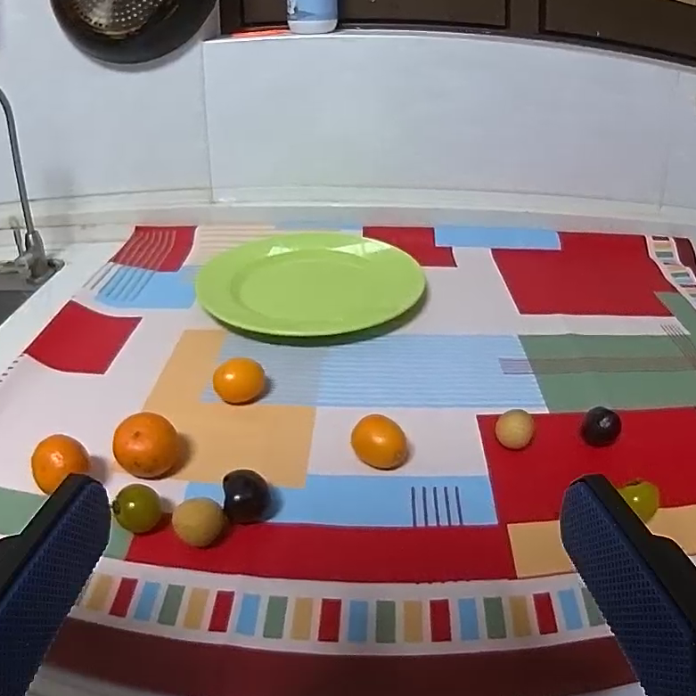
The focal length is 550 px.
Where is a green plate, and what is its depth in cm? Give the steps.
Pixel: (299, 282)
Opposite edges: (196, 289), (424, 279)
Size in the image = sqrt((424 - 196)^2 + (289 - 279)^2) = 228 px
Real size: about 21.6 cm
Depth = focal length * real size / size in the image = 550 * 21.6 / 228 = 52.1 cm
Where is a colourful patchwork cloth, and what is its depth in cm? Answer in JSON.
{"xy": [418, 587], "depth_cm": 25.0}
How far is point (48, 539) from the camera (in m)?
0.08
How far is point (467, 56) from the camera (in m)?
0.56
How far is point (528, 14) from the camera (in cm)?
58.5
